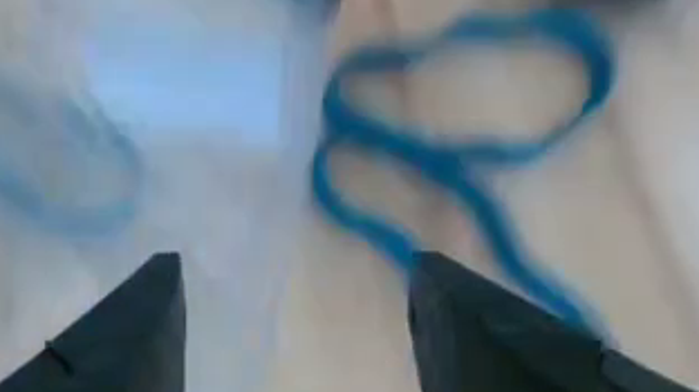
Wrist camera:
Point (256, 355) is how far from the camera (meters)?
0.252
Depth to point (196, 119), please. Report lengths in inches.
11.1
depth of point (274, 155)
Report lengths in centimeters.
28.8
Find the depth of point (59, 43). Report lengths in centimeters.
27.2
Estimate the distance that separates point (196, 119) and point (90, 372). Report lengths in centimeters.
22.3
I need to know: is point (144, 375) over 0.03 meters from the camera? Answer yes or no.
yes
